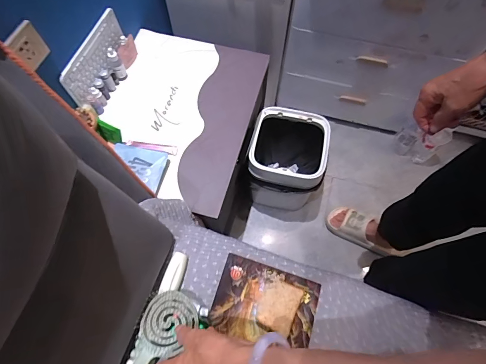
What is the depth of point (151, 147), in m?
0.758
